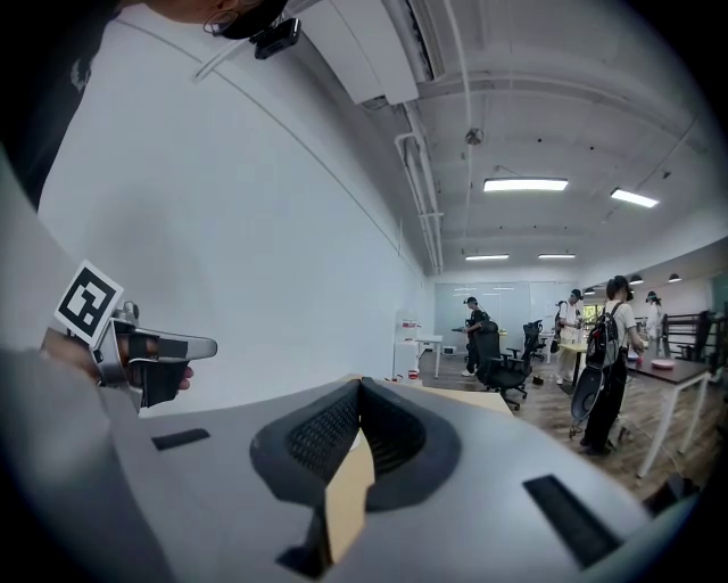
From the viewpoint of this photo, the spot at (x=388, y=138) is 171.4 cm away.
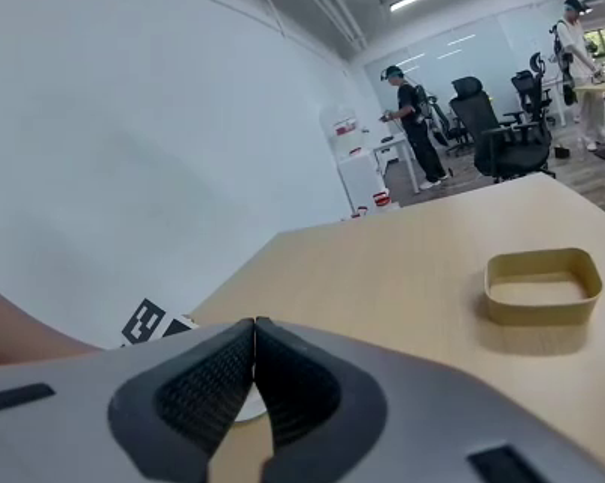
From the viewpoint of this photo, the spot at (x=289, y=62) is 147.9 cm away.
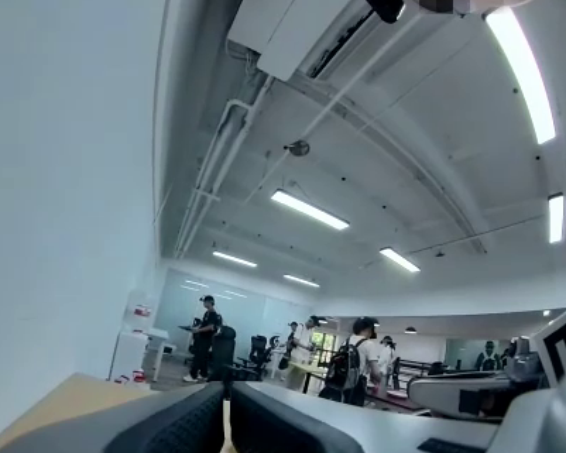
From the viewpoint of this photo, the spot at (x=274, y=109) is 242.7 cm away.
